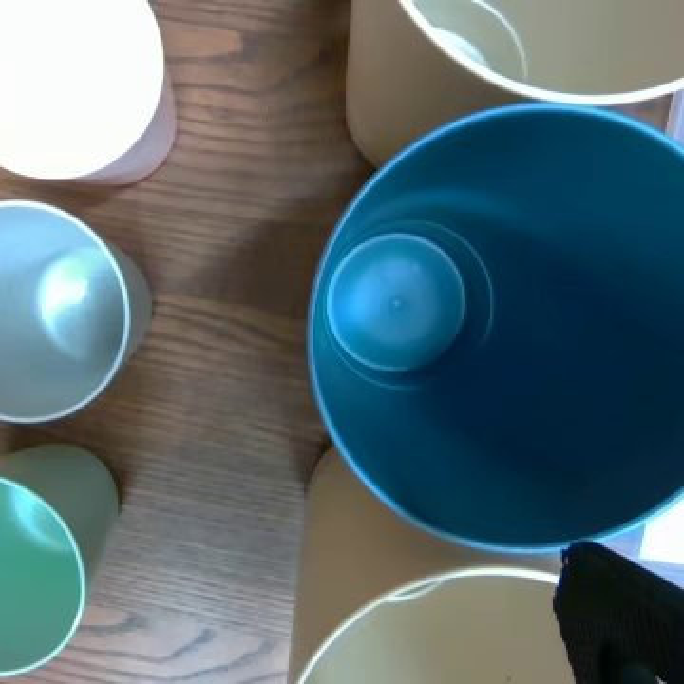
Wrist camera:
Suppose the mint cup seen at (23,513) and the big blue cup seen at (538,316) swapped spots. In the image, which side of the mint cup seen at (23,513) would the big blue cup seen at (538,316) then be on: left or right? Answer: Left.
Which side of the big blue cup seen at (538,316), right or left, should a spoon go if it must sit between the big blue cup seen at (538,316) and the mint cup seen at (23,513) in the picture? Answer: Left.
